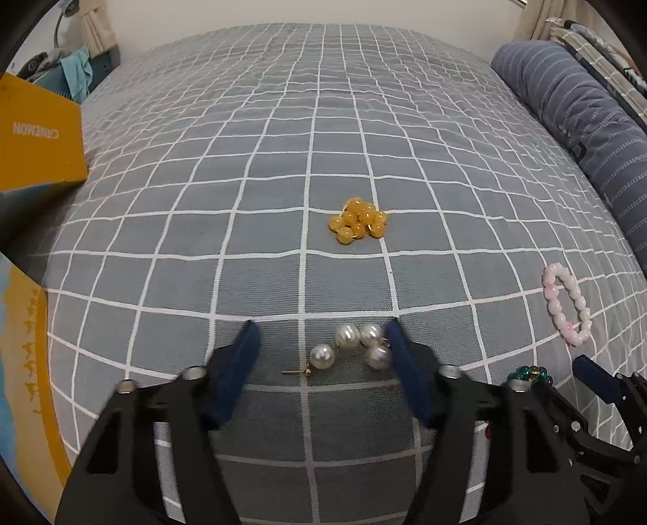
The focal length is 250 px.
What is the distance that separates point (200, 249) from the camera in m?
0.14

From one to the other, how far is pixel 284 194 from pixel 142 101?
486 mm

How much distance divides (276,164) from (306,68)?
1.091 feet

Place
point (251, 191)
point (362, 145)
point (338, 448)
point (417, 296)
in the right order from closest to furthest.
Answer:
point (338, 448) → point (417, 296) → point (251, 191) → point (362, 145)

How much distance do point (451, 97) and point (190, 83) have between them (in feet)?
1.70

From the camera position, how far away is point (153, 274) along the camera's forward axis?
0.13m

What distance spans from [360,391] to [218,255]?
4.33 inches

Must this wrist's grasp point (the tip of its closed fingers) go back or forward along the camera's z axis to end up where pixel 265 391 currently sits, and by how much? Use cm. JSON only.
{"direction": "back", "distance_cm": 2.9}

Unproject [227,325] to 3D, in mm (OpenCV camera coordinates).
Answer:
(-48, 31, 118)

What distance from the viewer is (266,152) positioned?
0.20m

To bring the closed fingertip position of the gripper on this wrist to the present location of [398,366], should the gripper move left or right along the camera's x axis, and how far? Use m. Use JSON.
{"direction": "right", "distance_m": 0.031}

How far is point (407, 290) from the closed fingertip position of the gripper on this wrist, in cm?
5.2

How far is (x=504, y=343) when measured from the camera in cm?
11.4

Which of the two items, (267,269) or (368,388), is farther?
(267,269)

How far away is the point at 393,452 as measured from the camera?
8.6cm

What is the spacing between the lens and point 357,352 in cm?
11.2

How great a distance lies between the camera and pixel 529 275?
0.14 m

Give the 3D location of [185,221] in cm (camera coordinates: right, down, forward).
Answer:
(-9.6, -3.0, 15.5)

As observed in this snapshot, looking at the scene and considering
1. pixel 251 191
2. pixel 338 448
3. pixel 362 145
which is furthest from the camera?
pixel 362 145

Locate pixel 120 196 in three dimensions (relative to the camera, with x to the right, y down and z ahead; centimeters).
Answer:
(-18.8, -6.4, 17.0)

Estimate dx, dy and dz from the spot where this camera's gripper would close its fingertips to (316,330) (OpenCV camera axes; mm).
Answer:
(-2, -3, -12)

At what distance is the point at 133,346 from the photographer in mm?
105

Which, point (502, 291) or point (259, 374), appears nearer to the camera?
point (259, 374)

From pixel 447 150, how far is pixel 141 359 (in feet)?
1.06

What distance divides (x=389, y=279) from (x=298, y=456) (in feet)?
0.34

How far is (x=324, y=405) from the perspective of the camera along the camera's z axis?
0.324 ft
